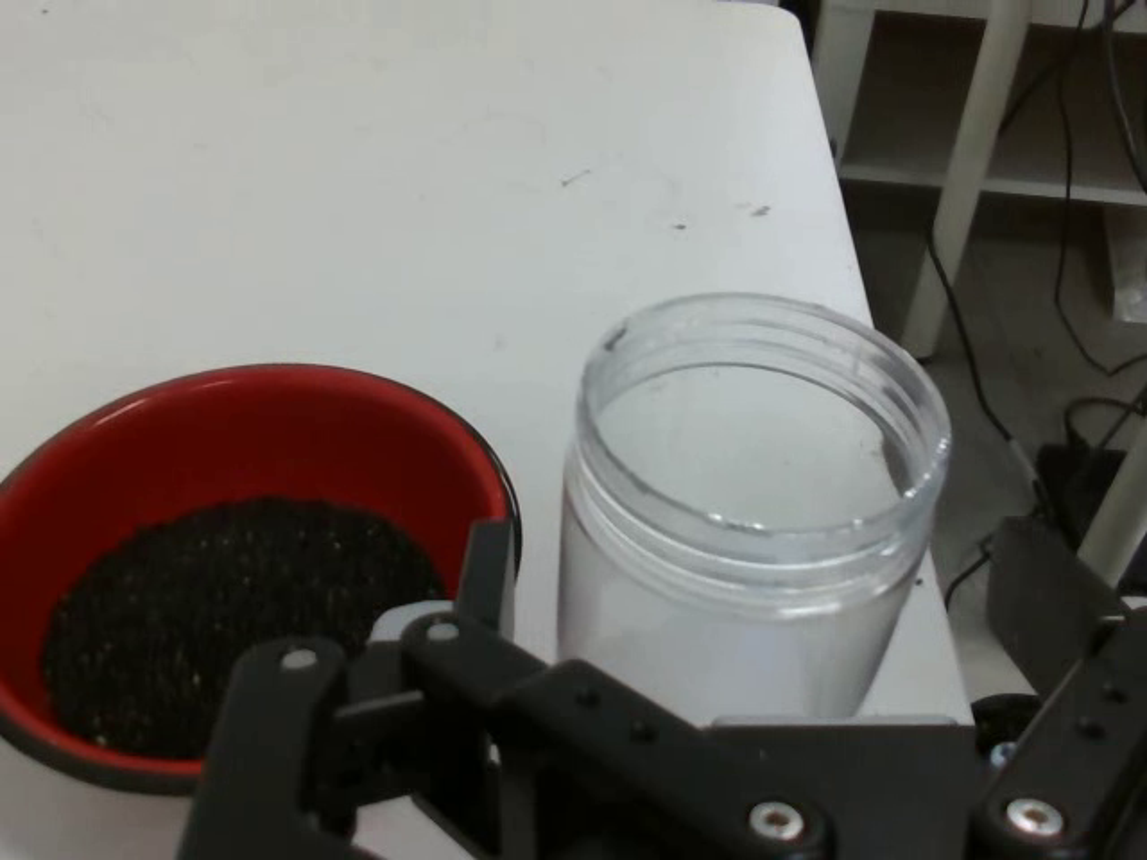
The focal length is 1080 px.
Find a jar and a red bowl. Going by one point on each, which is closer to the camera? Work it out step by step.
Jar: at (758, 457), depth: about 20.5 cm
Red bowl: at (300, 430), depth: about 36.6 cm
Compare the depths: 20.5 < 36.6
Answer: jar
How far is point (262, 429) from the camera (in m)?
0.365
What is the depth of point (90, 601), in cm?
31.7
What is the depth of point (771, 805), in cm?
9.8
